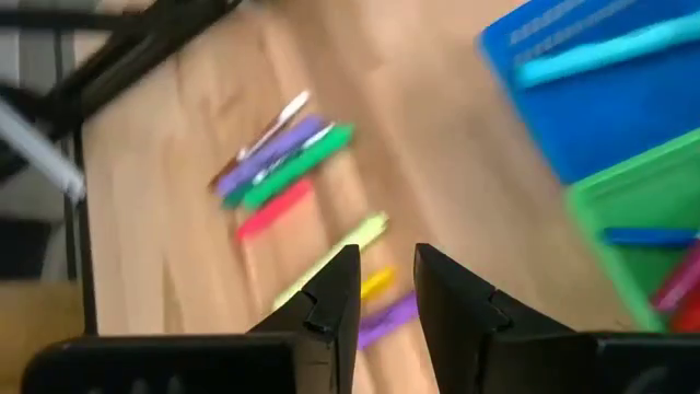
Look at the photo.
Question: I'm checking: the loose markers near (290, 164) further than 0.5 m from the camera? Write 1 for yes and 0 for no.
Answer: 0

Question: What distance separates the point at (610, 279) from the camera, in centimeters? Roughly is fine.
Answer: Somewhere near 22 cm.

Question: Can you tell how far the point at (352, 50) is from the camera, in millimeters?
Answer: 332 mm from the camera.

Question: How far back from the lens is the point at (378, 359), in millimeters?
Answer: The depth is 273 mm.

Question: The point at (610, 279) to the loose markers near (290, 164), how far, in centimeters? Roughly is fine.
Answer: roughly 25 cm

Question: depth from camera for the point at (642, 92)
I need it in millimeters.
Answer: Somewhere near 231 mm.

